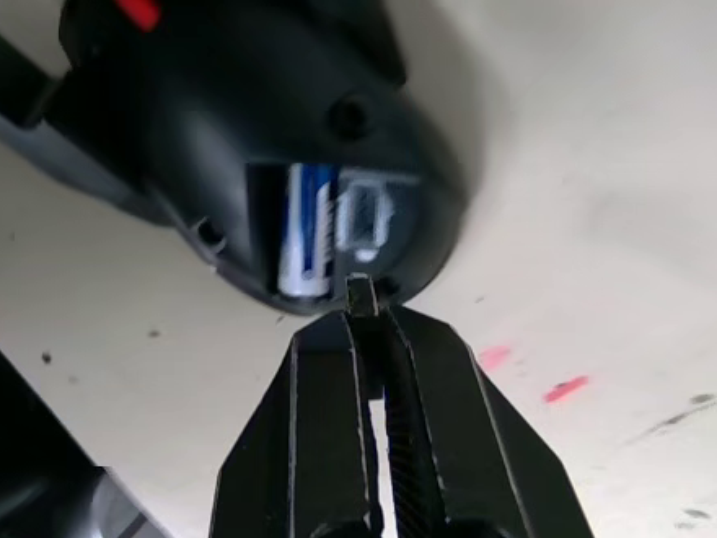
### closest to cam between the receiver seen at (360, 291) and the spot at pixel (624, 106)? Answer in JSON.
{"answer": "receiver seen at (360, 291)"}

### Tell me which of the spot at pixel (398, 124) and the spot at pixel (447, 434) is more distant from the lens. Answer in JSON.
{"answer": "spot at pixel (398, 124)"}

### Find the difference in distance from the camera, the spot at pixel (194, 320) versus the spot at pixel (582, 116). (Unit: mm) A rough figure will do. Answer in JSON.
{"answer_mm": 31}

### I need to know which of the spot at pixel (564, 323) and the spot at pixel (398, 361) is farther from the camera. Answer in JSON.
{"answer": "spot at pixel (564, 323)"}

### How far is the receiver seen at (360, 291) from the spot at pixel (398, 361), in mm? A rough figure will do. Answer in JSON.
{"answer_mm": 41}

